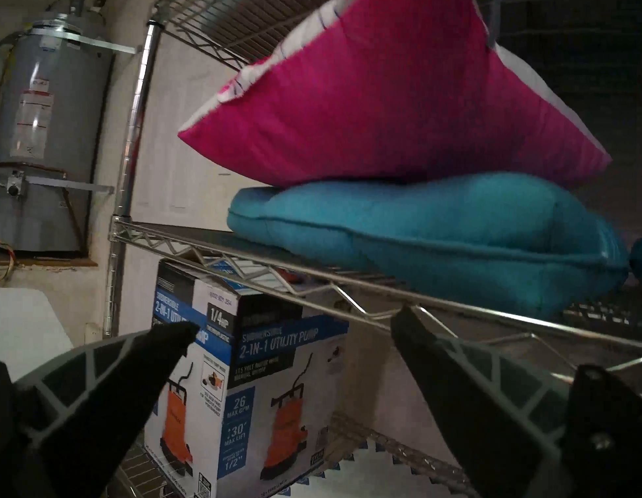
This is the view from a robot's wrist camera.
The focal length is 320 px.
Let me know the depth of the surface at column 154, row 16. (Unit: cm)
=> 43.3
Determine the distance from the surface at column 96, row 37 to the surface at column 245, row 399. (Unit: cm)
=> 228.9
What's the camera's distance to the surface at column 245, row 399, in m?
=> 0.368
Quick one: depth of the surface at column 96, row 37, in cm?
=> 158.3
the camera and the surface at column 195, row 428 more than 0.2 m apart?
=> yes
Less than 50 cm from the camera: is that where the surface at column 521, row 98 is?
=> yes
